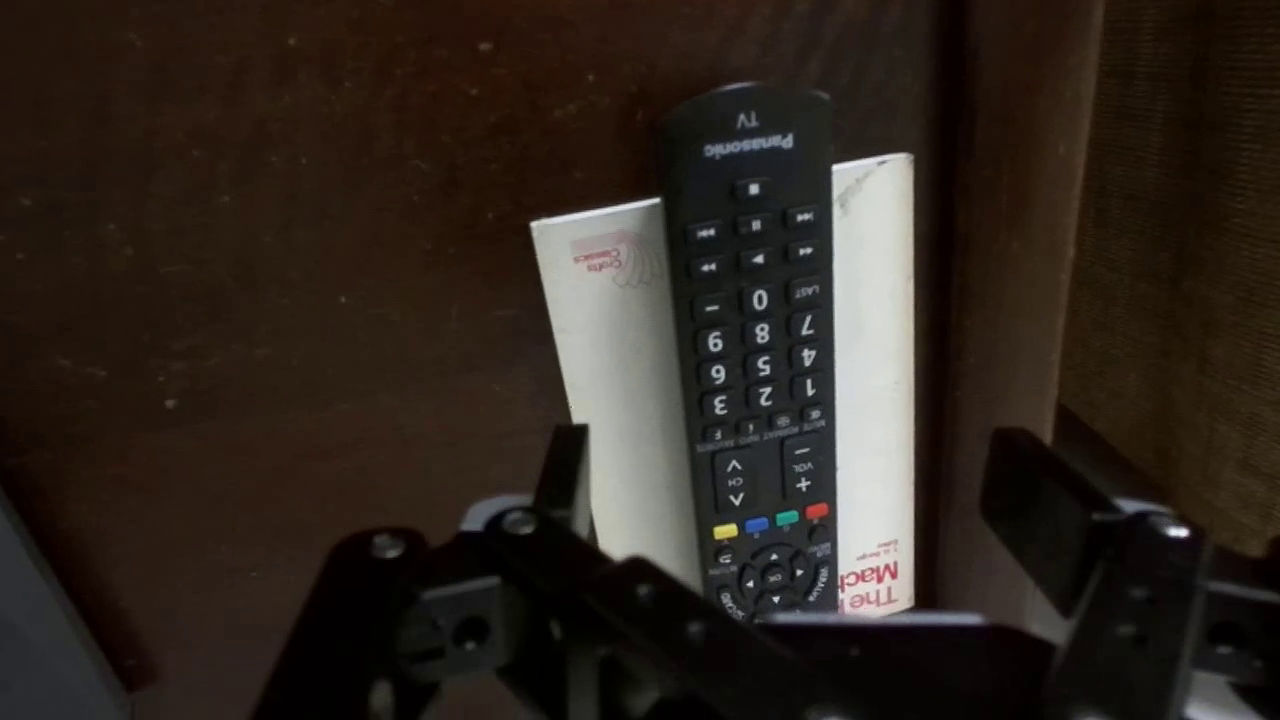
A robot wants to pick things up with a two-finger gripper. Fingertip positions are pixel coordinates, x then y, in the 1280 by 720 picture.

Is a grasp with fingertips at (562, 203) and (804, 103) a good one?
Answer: No

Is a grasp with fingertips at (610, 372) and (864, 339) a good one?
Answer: Yes

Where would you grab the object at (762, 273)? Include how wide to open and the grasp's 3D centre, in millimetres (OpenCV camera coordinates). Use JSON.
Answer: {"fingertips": [[635, 387], [842, 348]], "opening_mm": 72, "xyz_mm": [32, 1, 242]}

